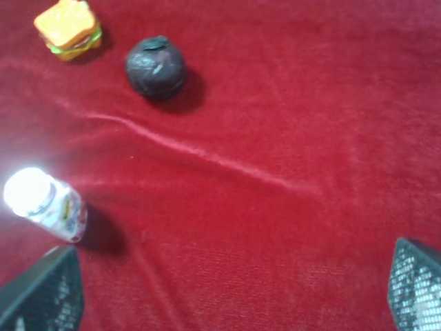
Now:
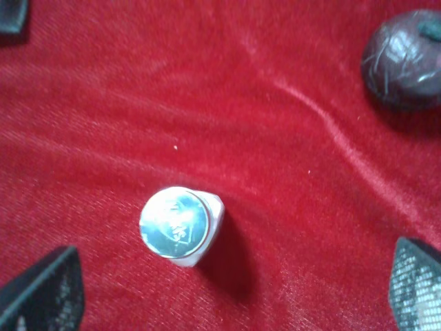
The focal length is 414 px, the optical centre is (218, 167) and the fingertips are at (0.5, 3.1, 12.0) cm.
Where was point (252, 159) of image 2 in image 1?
[92, 165]
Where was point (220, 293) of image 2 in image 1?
[103, 255]
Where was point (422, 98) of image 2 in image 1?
[163, 83]
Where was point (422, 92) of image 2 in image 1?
[160, 79]
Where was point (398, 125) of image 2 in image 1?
[172, 109]
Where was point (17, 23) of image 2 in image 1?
out of view
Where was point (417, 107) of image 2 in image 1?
[168, 90]
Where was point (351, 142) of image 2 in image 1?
[149, 130]
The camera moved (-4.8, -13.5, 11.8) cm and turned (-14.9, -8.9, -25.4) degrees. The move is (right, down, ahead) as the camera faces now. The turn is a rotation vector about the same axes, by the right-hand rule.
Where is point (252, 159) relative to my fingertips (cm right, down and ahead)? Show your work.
In image 1: (92, 165)
Lens distortion: small
With the camera's turn undone = (92, 165) rotated by (14.9, 8.9, 25.4) degrees = (190, 18)
Disparity in y = 18 - 159 = -141 px
Pixels from centre = 18 - 167 = -149 px
Depth = (focal length * move down - pixels from centre * move ahead) / disparity = (414 * (-13.5) - (-149) * 11.8) / (-141) = (-5589 - (-1758.2)) / (-141) = -3830.8 / (-141) = 27.2 cm
Right of the camera = (x - centre x) * depth / focal length = (252 - 218) * 27.2 / 414 = 2.2 cm
Down from the camera = (y - centre y) * depth / focal length = (159 - 167) * 27.2 / 414 = -0.5 cm
From the fingertips = (right, down, depth) - fingertips = (2.2, -0.5, 27.2) - (0.5, 3.1, 12.0) = (1.7, -3.6, 15.2) cm
If I closed now, would that point be between the fingertips? no
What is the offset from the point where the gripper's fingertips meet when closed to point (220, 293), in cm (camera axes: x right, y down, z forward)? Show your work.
In image 1: (103, 255)
Lens distortion: small
With the camera's turn undone = (103, 255) rotated by (14.9, 8.9, 25.4) degrees = (167, 107)
Disparity in y = 107 - 293 = -186 px
Pixels from centre = 107 - 167 = -60 px
Depth = (focal length * move down - pixels from centre * move ahead) / disparity = (414 * (-13.5) - (-60) * 11.8) / (-186) = (-5589 - (-708)) / (-186) = -4881 / (-186) = 26.2 cm
Right of the camera = (x - centre x) * depth / focal length = (220 - 218) * 26.2 / 414 = 0.1 cm
Down from the camera = (y - centre y) * depth / focal length = (293 - 167) * 26.2 / 414 = 8.0 cm
From the fingertips = (right, down, depth) - fingertips = (0.1, 8.0, 26.2) - (0.5, 3.1, 12.0) = (-0.4, 4.9, 14.2) cm
If I closed now, would that point be between the fingertips? no
